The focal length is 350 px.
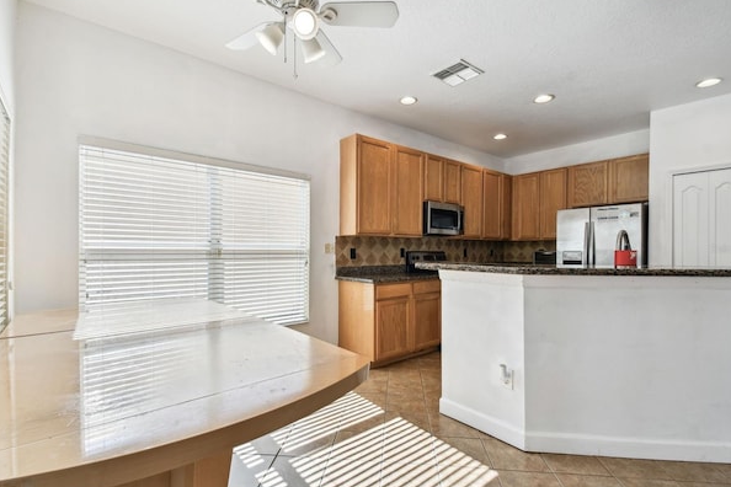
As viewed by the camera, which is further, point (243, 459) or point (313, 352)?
point (243, 459)

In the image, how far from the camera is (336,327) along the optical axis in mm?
3712

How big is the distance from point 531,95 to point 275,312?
322cm

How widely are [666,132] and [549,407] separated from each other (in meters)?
3.40

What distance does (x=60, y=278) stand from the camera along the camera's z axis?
2232mm

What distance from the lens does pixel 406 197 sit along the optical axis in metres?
3.99

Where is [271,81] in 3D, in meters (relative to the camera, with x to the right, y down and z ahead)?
(-0.86, -1.47, 3.22)

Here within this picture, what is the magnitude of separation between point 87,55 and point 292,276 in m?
2.19

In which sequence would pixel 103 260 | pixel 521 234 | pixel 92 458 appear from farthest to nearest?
1. pixel 521 234
2. pixel 103 260
3. pixel 92 458

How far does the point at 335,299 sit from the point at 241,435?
3.04m

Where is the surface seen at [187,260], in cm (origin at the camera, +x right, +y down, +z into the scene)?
(-139, 13, 272)

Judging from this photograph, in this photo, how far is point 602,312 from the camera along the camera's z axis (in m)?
2.03

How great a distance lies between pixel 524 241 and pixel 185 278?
4828 millimetres

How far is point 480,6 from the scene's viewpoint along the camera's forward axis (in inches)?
86.7

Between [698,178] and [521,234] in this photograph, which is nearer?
[698,178]

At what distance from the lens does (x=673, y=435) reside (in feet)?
6.49

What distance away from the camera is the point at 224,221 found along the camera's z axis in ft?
9.67

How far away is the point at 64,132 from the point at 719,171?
544 cm

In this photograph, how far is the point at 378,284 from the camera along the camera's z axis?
342cm

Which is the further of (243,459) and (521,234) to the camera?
(521,234)

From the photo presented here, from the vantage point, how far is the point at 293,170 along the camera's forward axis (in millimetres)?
3389

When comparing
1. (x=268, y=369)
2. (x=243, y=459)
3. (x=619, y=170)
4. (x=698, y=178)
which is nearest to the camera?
(x=268, y=369)

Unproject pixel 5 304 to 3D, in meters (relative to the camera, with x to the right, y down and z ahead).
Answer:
(-1.80, 0.31, 1.74)
